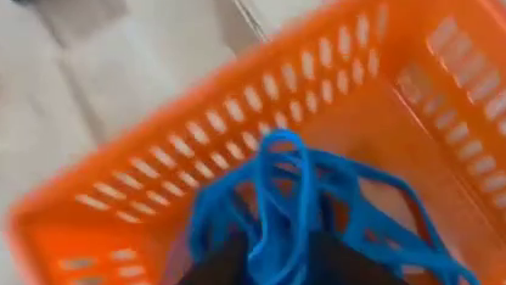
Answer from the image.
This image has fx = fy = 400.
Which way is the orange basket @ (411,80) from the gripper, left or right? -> Right.
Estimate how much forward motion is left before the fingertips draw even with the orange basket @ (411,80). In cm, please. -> 5.7cm.
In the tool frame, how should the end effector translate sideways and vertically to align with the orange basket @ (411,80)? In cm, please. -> Right by 5.3cm / up by 4.0cm.
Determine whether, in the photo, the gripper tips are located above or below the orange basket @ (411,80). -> Below.
